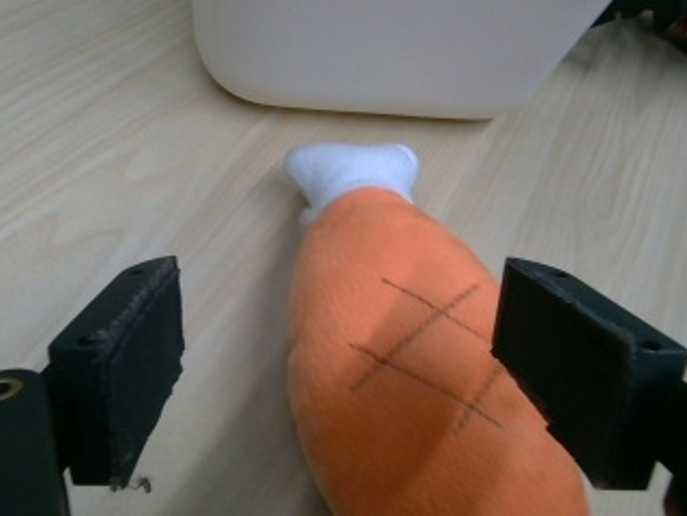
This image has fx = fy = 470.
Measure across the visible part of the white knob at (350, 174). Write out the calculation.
Physical size ~ 4.8 cm
Edges: (298, 185), (417, 160)
Size in the image = sqrt((417 - 298)**2 + (185 - 160)**2) = 122 px
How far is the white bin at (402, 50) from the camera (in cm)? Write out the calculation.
Physical size ~ 15.5 cm
Edges: (202, 60), (559, 60)
Size in the image = 559 - 202 = 357 px
Depth = focal length * physical size / size in the image = 470 * 15.5 / 357 = 20.4 cm
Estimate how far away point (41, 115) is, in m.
0.191
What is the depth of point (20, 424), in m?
0.057
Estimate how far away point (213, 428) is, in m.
0.145
